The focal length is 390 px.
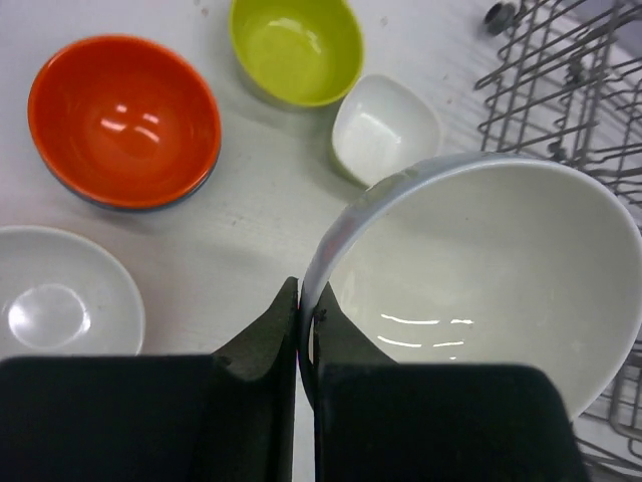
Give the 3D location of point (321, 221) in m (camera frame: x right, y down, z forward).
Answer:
(-0.005, -0.021, 0.357)

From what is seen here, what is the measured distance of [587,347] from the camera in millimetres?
144

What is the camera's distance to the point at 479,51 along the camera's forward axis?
17.48 inches

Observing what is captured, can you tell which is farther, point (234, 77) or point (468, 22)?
point (468, 22)

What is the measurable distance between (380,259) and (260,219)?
0.19 meters

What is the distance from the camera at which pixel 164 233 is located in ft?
1.00

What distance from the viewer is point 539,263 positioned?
155 mm

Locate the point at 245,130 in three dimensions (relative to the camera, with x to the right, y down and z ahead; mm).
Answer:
(-71, -98, 335)

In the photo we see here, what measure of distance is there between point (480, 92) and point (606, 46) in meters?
0.16

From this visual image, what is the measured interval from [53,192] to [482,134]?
1.346 feet

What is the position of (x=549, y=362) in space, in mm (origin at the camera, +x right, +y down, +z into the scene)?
(88, 47, 153)

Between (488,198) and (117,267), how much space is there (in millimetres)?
209

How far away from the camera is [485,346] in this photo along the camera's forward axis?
0.17 m

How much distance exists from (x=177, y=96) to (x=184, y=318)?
167mm

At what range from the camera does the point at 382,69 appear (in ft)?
1.29

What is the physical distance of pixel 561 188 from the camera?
0.12 m

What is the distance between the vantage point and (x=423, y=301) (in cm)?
17.8

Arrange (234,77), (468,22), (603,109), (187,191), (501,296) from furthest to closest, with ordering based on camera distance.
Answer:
1. (603,109)
2. (468,22)
3. (234,77)
4. (187,191)
5. (501,296)

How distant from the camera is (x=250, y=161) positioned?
1.100 feet

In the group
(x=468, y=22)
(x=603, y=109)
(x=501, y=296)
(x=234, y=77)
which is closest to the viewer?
(x=501, y=296)

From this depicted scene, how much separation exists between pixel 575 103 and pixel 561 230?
46.2 centimetres

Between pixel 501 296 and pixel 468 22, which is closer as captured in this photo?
pixel 501 296

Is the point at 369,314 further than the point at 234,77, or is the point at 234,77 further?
the point at 234,77
